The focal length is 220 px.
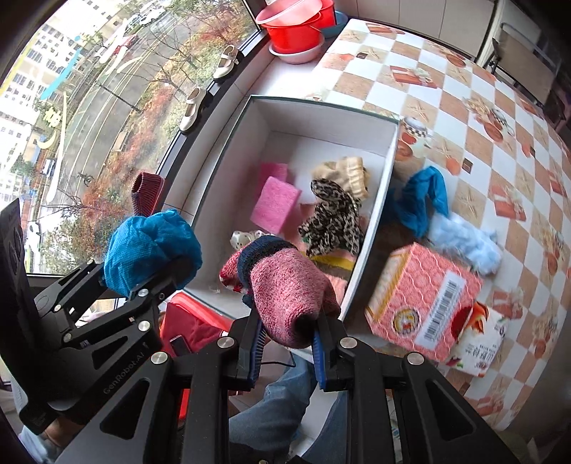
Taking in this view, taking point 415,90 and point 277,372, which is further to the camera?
point 277,372

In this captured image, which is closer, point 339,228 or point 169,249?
point 169,249

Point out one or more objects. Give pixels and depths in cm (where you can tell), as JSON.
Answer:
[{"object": "pink carton", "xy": [424, 303], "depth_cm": 14.0}, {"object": "red bag", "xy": [193, 321], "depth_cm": 62.6}, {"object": "tissue pack", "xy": [478, 342]}, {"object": "checkered table", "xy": [481, 118]}, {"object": "navy cuff", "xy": [260, 251], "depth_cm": 10.7}, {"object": "box", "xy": [379, 200], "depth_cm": 22.7}]

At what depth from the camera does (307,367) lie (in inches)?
23.73

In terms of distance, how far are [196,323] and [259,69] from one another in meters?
1.358

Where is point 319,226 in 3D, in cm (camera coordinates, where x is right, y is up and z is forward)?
(3.9, 2.2, 27.2)

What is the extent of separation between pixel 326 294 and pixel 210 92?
1131 mm

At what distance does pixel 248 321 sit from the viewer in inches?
3.63

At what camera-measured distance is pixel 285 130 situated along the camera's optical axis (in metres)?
0.334

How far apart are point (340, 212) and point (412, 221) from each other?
0.319ft

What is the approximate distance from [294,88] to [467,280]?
1219 millimetres

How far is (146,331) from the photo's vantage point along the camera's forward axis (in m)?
0.088

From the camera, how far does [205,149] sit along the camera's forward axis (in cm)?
101.6

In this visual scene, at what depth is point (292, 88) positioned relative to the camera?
3.212ft

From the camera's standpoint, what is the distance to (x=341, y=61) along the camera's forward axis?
0.330 m

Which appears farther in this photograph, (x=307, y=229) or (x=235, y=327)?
(x=307, y=229)

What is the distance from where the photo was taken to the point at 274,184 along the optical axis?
28.4 centimetres

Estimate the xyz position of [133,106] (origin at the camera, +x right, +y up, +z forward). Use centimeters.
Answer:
(-212.2, 189.8, 201.8)
